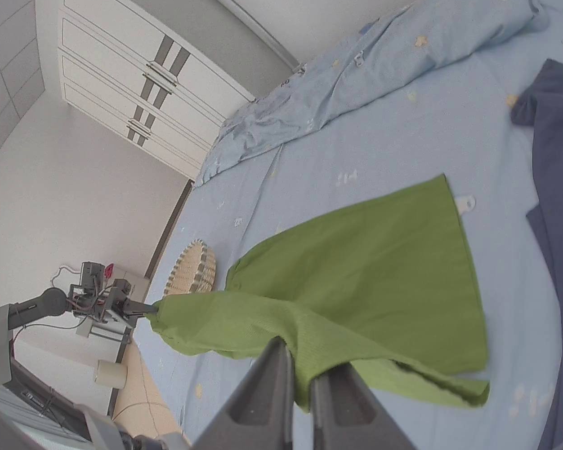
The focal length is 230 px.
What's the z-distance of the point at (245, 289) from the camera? Close to 48 cm.
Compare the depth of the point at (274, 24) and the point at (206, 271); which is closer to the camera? It looks like the point at (206, 271) is nearer.
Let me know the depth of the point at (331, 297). Around 33 cm.
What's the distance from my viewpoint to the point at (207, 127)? 167 cm, roughly.
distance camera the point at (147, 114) Its depth is about 168 cm.
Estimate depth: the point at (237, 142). It's 96 cm away.
